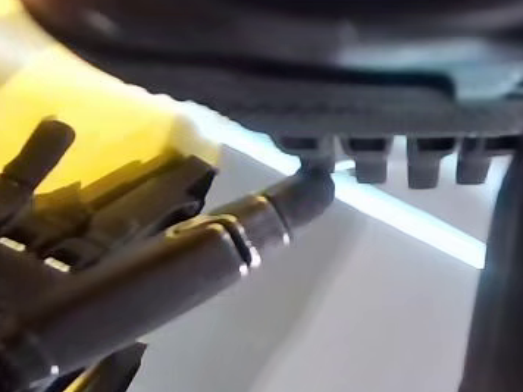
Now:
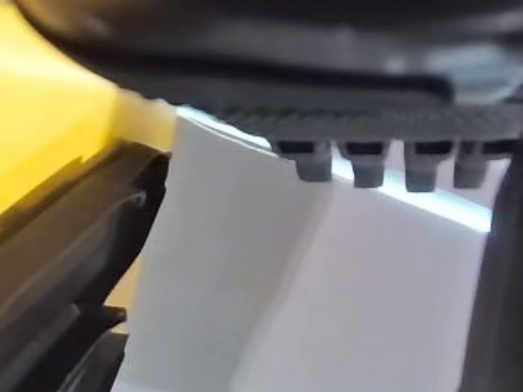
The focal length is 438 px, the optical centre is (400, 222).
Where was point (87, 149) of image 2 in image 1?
[145, 153]
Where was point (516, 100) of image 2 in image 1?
on the gripper
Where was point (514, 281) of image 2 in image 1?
on the gripper
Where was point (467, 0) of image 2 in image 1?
on the gripper
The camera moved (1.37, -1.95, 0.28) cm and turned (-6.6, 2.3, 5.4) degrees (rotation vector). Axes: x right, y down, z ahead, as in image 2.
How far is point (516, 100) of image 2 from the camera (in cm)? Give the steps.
Match in image 1: it moves with the camera, so can't triangulate
Depth by eye ~ 5.9 cm
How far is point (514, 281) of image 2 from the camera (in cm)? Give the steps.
Match in image 1: it moves with the camera, so can't triangulate
Depth by eye ~ 5.9 cm
